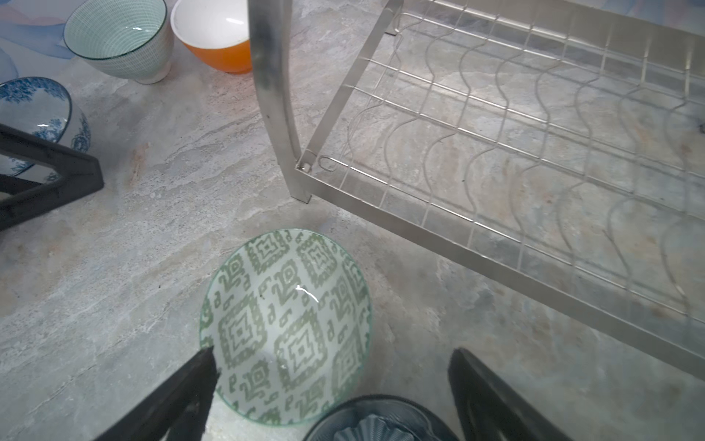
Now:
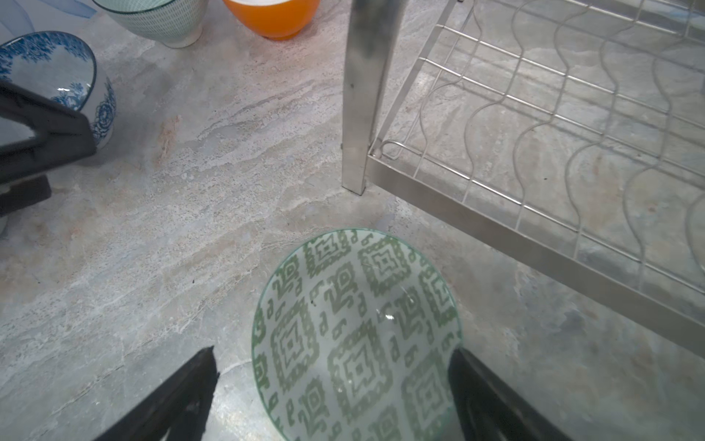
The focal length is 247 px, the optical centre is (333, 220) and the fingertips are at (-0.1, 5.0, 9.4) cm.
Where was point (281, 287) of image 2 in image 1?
[227, 281]
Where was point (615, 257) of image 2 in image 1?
[519, 242]
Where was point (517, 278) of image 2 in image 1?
[439, 265]
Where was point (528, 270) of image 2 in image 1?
[446, 258]
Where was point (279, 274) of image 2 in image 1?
[225, 270]
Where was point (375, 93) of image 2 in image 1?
[283, 120]
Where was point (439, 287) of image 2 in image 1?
[355, 272]
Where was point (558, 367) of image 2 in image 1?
[472, 338]
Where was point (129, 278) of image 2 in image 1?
[102, 287]
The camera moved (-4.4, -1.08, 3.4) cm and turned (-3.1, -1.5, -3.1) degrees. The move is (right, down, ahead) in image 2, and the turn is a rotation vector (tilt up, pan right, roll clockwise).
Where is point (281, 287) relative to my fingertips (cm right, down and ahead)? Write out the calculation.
Match in image 1: (227, 281)
Lens distortion: small
Corrected for the turn = (227, 281) rotated by (3.1, 1.5, 3.1) degrees = (233, 261)
Disparity in x = 233 - 281 = -48 px
Pixels from centre = 233 - 333 = -100 px
Depth = (focal length · move right - pixels from centre · move ahead) / disparity = (247 · (-4.4) - (-100) · 3.4) / (-48) = (-1086.8 - (-340)) / (-48) = -746.8 / (-48) = 15.6 cm
Right of the camera ≈ -3.3 cm
Down from the camera ≈ 3.9 cm
From the fingertips = (right, down, depth) - fingertips = (-3.3, 3.9, 15.6) - (-0.1, 5.0, 9.4) = (-3.2, -1.1, 6.2) cm
Between the fingers? no
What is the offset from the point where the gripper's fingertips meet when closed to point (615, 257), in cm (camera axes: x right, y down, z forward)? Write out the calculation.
Match in image 1: (519, 242)
Lens distortion: small
Corrected for the turn = (519, 242) rotated by (3.1, 1.5, 3.1) degrees = (527, 239)
Disparity in x = 527 - 615 = -88 px
Pixels from centre = 527 - 333 = 194 px
Depth = (focal length · move right - pixels from centre · move ahead) / disparity = (247 · (-4.4) - 194 · 3.4) / (-88) = (-1086.8 - 659.6) / (-88) = -1746.4 / (-88) = 19.8 cm
Right of the camera ≈ 22.7 cm
Down from the camera ≈ 2.7 cm
From the fingertips = (right, down, depth) - fingertips = (22.7, 2.7, 19.8) - (-0.1, 5.0, 9.4) = (22.8, -2.3, 10.4) cm
Between the fingers? no
